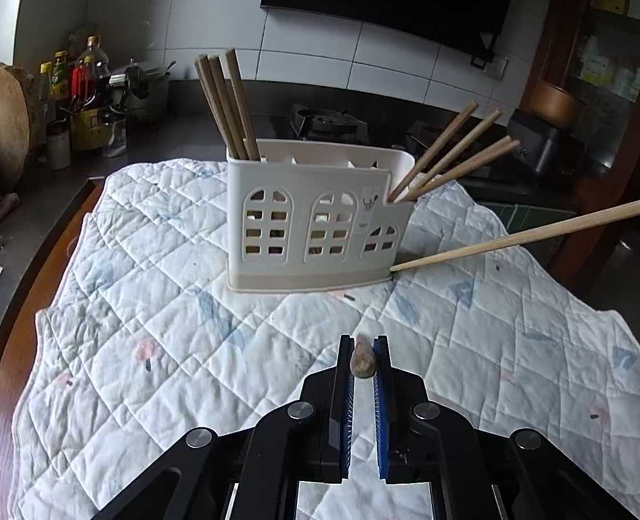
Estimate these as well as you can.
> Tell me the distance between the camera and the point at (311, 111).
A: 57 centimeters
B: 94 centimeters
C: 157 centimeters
B
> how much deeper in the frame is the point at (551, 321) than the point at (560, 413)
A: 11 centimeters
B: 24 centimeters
A
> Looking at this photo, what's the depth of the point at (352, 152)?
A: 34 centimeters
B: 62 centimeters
A
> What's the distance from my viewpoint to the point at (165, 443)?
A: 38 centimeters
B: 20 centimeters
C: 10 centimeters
B
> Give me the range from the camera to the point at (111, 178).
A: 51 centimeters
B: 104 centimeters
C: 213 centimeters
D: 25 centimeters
A
